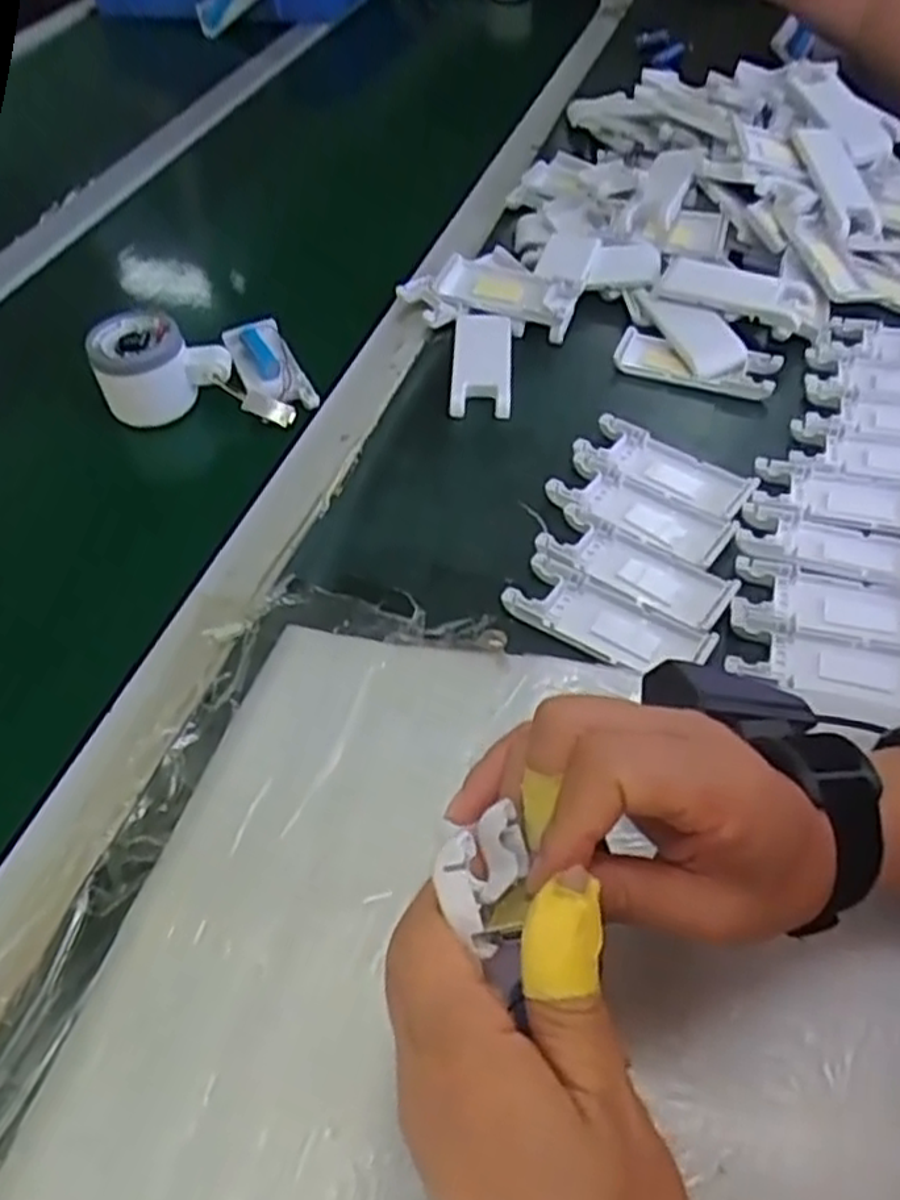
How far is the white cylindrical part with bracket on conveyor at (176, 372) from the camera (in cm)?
55.7
